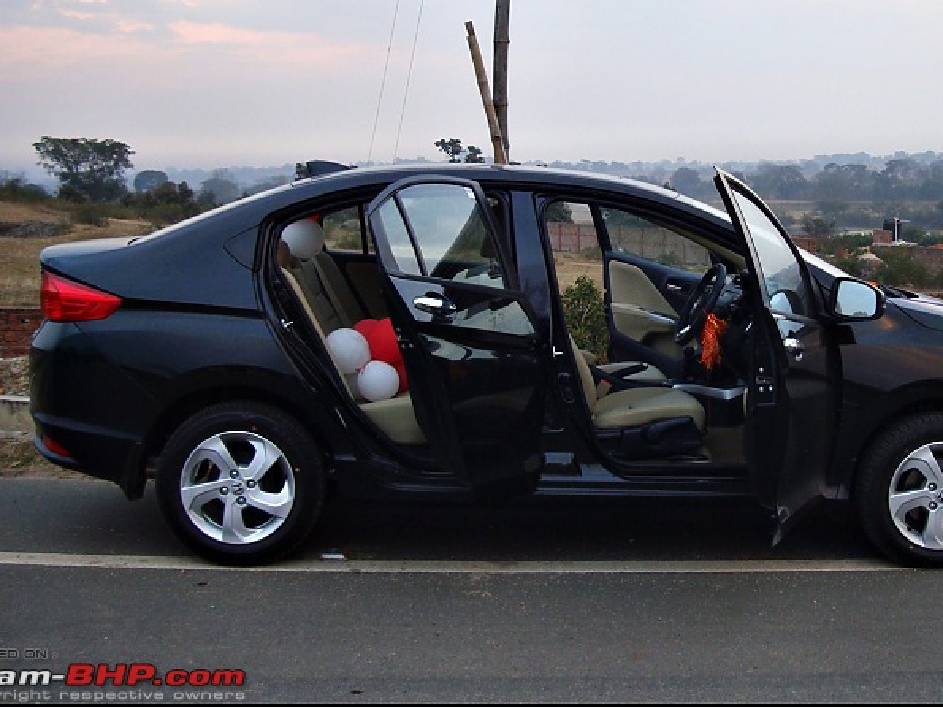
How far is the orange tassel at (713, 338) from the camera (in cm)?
518.8
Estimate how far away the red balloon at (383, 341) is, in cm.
517.6
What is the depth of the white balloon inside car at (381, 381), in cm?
494.5
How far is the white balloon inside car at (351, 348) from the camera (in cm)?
505.9
